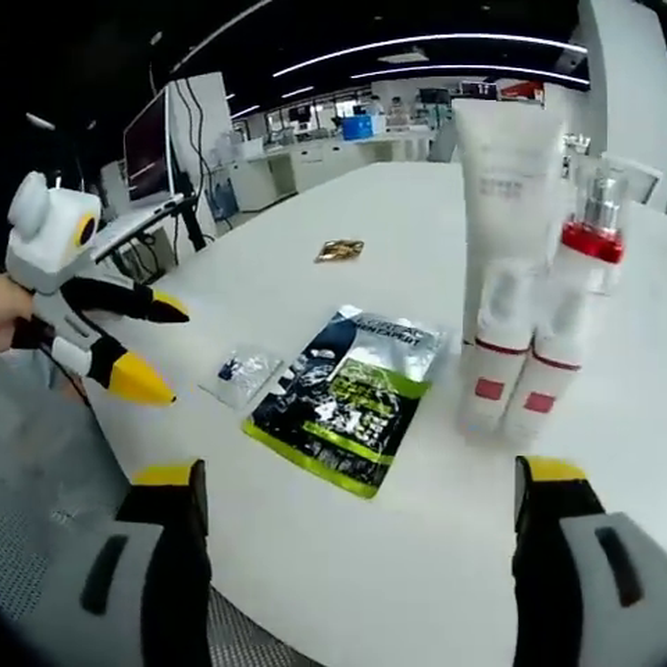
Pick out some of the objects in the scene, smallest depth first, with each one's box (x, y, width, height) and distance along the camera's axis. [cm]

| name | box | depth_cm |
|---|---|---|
| small white red bottle | [502, 163, 125, 283] | 9.6 |
| white squeeze tube | [453, 99, 113, 246] | 10.9 |
| white squeeze tube | [460, 260, 78, 174] | 11.4 |
| black green foil packet | [243, 306, 200, 193] | 20.4 |
| gold foil packet | [314, 239, 50, 24] | 41.5 |
| black computer monitor | [124, 88, 51, 115] | 44.3 |
| blue box | [342, 114, 32, 26] | 225.3 |
| black computer monitor | [420, 88, 32, 16] | 379.0 |
| black computer monitor | [289, 107, 22, 17] | 427.6 |

